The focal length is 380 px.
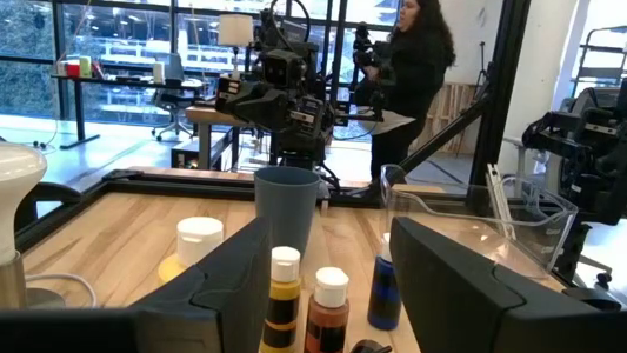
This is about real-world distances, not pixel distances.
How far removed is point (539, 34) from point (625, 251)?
2.16m

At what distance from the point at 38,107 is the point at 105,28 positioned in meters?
1.24

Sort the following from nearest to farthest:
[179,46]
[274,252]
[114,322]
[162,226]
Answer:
[114,322] < [274,252] < [162,226] < [179,46]

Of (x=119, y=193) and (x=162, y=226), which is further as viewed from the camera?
(x=119, y=193)

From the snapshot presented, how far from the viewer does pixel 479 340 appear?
6.5 cm

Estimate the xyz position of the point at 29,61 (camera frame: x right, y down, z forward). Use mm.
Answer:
(-3287, -1330, 4222)

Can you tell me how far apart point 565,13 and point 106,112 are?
4.94 meters

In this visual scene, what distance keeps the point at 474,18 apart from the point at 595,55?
1.35 metres

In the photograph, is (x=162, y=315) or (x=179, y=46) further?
(x=179, y=46)

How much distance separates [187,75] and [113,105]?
36.50 inches

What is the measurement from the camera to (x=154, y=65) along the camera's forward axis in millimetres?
3938

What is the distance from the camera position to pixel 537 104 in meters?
3.92

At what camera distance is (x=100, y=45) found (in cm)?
423.3

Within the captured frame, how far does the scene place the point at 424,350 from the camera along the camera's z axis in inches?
3.42

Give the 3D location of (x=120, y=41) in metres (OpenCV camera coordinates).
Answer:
(-2.217, -1.548, 4.236)

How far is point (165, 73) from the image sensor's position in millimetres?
4044

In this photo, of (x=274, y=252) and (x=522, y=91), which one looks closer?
(x=274, y=252)

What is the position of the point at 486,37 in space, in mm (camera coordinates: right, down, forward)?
(2026, -1638, 4492)

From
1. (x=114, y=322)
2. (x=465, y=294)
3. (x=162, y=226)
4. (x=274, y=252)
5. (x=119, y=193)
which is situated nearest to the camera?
(x=114, y=322)

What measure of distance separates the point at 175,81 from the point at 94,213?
375.1cm

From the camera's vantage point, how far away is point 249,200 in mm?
739

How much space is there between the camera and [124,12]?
4177mm

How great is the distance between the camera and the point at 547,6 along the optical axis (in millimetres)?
3666
